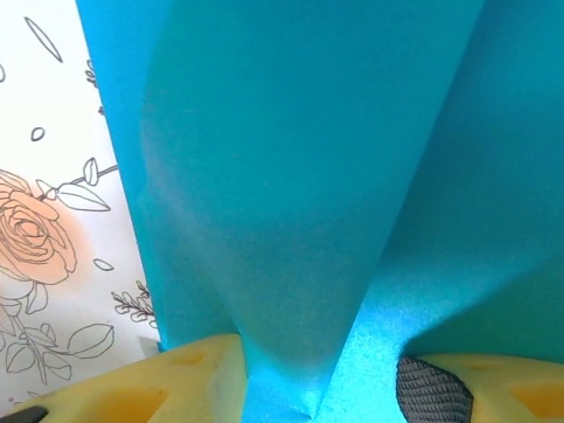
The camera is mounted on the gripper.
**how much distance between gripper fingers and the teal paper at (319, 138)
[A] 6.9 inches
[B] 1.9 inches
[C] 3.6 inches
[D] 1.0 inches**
[B] 1.9 inches

